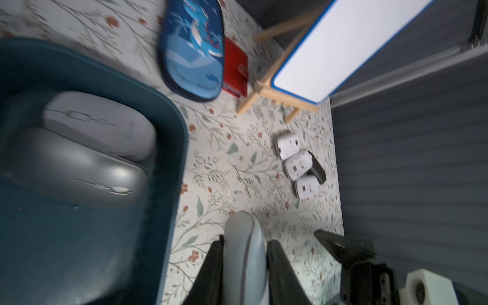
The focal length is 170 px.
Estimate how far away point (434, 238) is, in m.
0.54
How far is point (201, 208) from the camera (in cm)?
27.4
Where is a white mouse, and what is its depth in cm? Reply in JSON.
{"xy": [87, 118], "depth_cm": 17.5}
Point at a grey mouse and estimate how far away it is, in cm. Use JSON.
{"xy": [51, 164], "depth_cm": 14.2}
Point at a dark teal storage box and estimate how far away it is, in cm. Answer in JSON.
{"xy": [84, 254], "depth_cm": 17.4}
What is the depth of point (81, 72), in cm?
16.2
